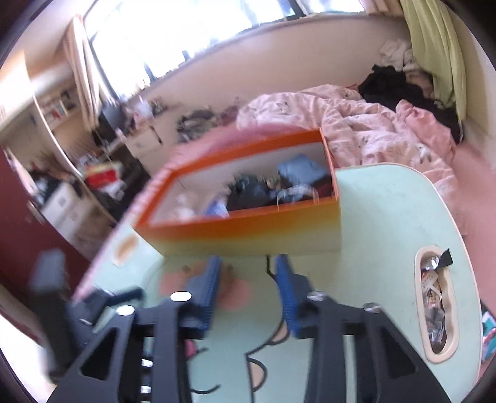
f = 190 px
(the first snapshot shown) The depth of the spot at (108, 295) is 18.1 cm.
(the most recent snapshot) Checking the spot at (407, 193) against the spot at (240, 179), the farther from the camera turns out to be the spot at (240, 179).
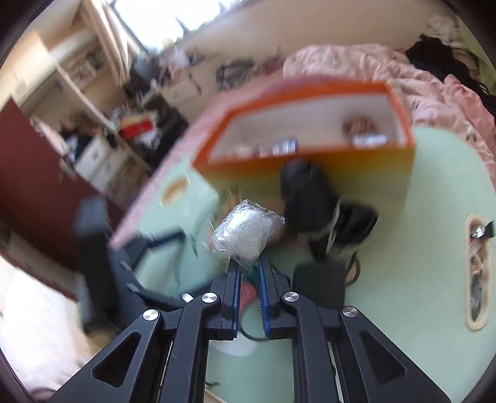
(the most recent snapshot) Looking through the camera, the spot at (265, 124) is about 27.9 cm away.
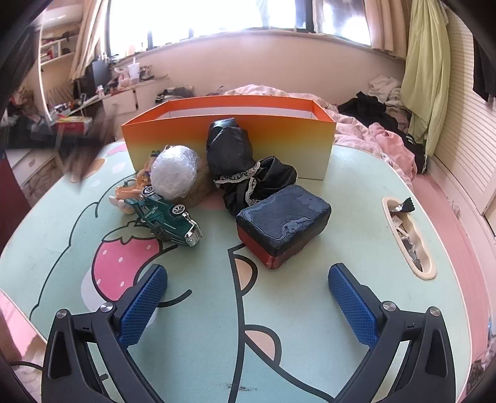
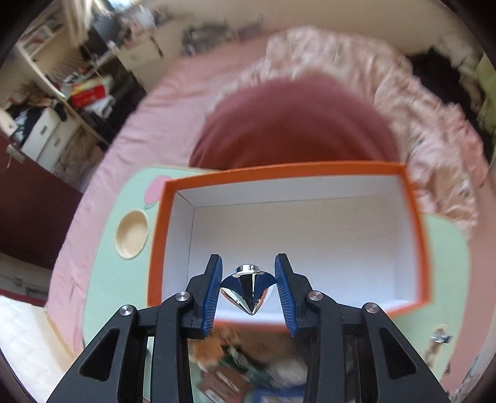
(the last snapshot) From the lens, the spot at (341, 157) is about 20.9 cm away.
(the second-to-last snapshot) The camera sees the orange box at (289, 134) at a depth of 16.4 cm.
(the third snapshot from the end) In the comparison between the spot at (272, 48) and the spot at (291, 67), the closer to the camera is the spot at (291, 67).
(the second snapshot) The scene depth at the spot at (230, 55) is 111.8 cm.
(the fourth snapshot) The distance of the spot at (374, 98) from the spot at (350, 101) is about 20.8 cm.
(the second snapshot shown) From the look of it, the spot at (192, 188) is 32.7 cm from the camera.
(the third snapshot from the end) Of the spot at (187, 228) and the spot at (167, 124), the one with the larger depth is the spot at (167, 124).
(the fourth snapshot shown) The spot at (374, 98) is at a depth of 33.4 cm.
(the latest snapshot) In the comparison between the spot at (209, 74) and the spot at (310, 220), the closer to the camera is the spot at (310, 220).
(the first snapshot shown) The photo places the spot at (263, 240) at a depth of 17.0 cm.
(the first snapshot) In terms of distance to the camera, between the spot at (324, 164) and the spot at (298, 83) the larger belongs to the spot at (298, 83).
